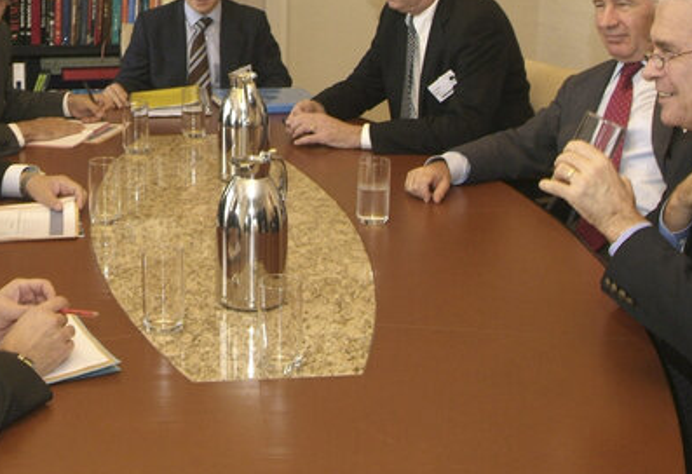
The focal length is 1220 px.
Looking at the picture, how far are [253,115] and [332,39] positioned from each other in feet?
10.8

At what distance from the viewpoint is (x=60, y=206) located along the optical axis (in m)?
2.81

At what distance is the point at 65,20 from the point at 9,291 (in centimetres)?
401

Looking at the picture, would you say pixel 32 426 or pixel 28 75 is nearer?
pixel 32 426

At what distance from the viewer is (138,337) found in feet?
6.61

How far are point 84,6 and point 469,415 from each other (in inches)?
178

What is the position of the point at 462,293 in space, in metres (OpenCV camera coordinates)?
(0.22, 0.10, 2.30)

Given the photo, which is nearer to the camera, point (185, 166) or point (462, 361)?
point (462, 361)

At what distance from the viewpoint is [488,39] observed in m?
3.77

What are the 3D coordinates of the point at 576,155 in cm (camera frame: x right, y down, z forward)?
(40, -14, 215)

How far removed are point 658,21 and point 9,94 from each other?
253 cm

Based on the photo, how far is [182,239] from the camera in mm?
2575

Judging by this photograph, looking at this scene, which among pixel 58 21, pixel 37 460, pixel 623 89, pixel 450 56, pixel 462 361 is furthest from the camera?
pixel 58 21

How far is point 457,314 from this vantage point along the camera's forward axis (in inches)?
85.7

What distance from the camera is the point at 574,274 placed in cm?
244

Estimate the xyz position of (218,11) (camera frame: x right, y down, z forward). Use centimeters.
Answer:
(-48, -85, 455)

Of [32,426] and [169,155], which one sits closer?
[32,426]

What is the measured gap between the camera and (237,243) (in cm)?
215

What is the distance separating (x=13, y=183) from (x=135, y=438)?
1.45 metres

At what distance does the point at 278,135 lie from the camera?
371cm

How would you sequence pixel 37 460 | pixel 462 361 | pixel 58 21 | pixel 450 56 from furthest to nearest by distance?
pixel 58 21 > pixel 450 56 > pixel 462 361 > pixel 37 460

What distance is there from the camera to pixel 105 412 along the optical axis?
1.74m

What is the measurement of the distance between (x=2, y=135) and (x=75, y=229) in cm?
94
